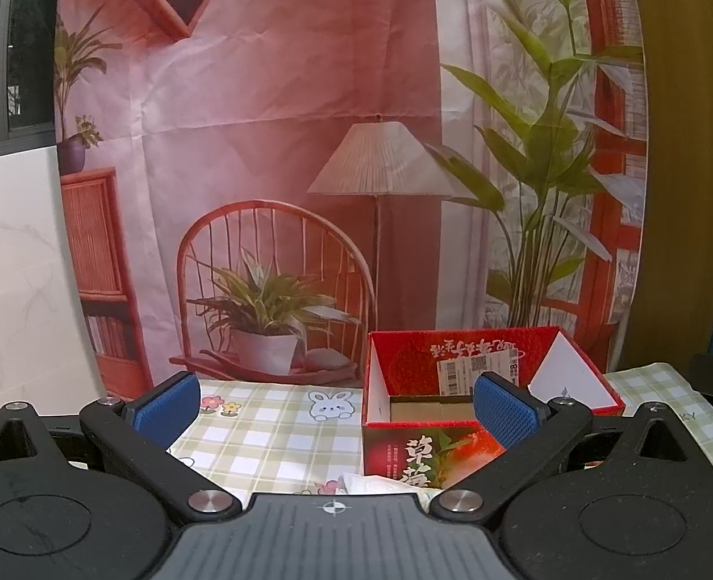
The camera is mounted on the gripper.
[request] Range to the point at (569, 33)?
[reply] 558 mm
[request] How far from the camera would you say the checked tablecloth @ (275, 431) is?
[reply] 614 mm
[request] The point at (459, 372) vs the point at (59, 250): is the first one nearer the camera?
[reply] yes
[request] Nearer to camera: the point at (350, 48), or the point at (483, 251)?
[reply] the point at (350, 48)
